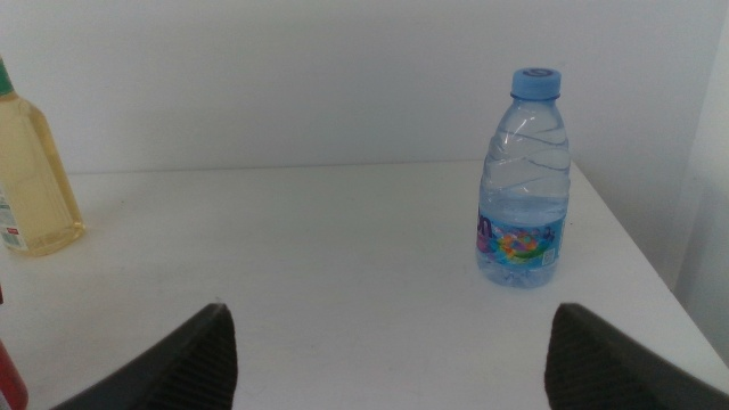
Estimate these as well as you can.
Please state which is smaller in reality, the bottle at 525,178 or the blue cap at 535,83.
blue cap
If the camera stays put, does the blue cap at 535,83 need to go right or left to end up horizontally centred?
left
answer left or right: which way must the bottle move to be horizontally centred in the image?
left
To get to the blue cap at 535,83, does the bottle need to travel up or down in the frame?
up
